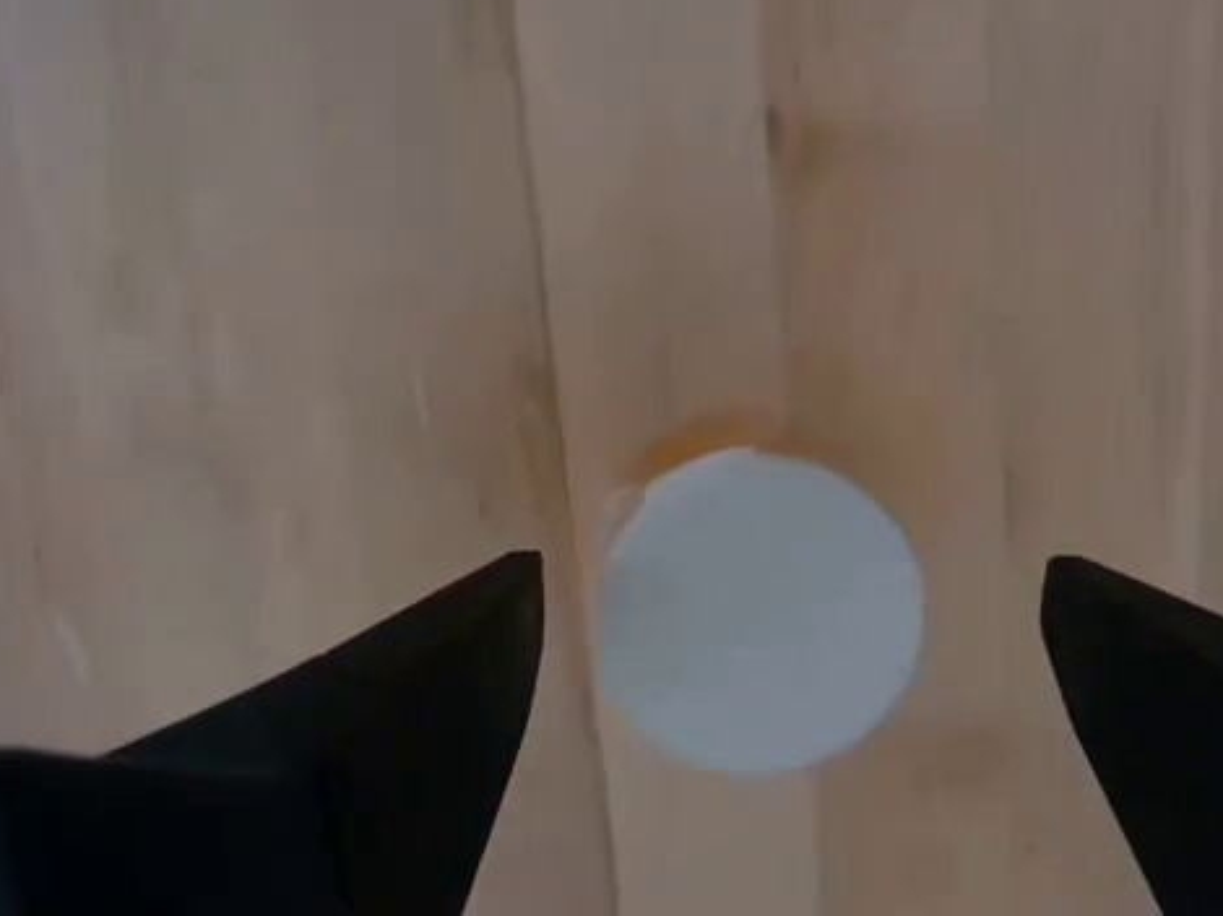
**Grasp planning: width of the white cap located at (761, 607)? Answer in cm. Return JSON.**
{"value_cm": 4.8}

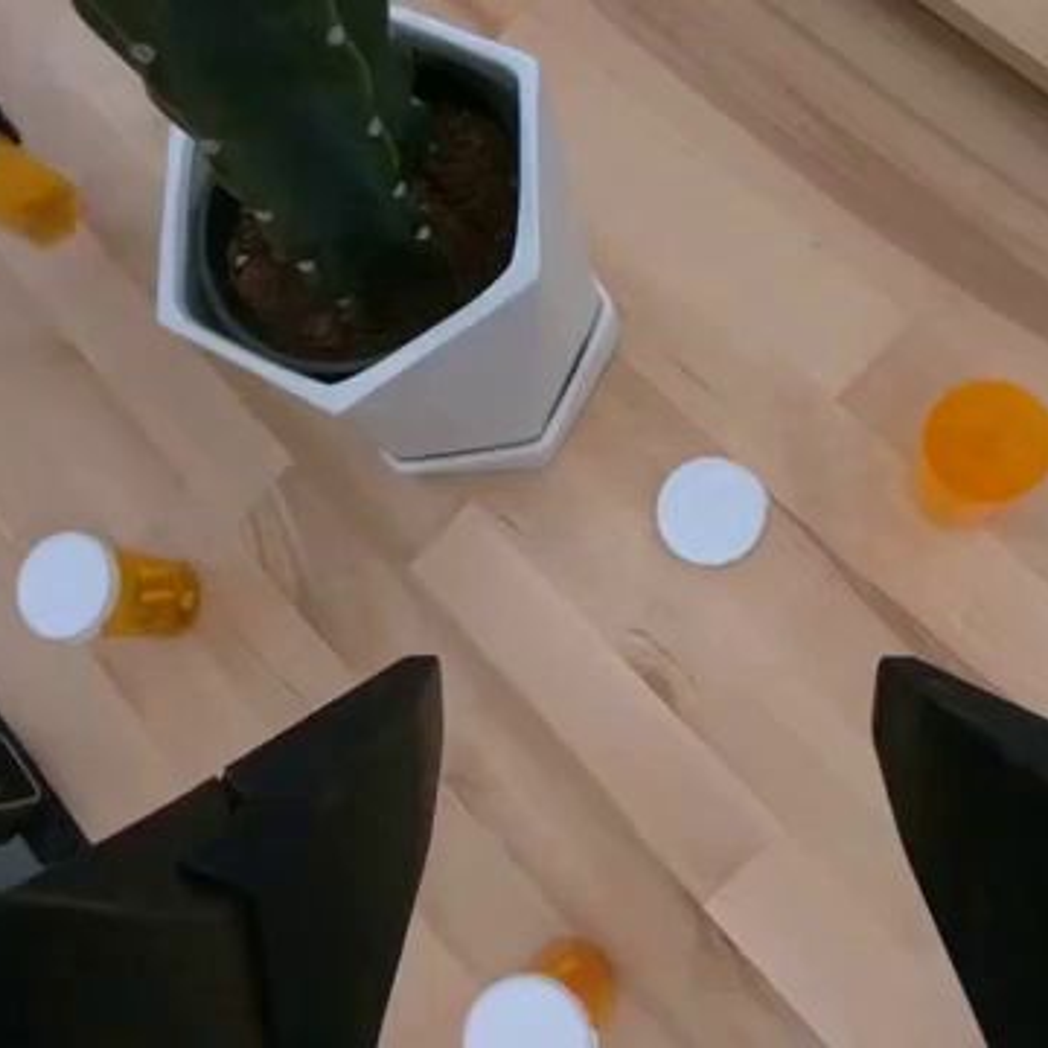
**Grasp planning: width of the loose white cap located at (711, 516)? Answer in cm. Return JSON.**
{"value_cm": 4.6}

